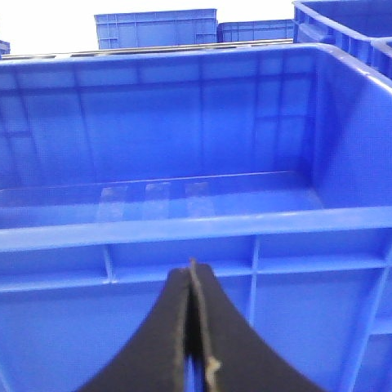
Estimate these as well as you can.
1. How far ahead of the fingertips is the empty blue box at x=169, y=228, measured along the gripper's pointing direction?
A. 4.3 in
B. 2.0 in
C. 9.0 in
B. 2.0 in
